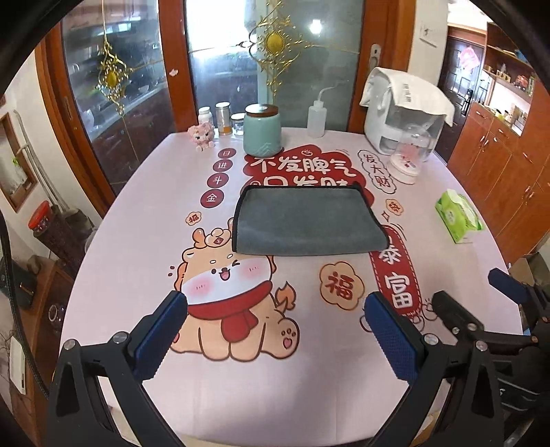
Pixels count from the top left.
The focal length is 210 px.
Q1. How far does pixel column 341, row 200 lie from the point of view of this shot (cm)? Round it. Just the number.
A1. 45

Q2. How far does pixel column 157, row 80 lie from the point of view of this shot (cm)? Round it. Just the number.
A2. 134

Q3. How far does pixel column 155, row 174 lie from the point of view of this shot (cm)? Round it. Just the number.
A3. 54

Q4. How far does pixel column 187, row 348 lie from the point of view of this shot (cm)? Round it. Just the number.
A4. 27

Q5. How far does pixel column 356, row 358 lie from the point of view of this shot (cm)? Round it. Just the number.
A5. 26

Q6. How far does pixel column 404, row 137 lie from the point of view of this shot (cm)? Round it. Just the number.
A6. 47

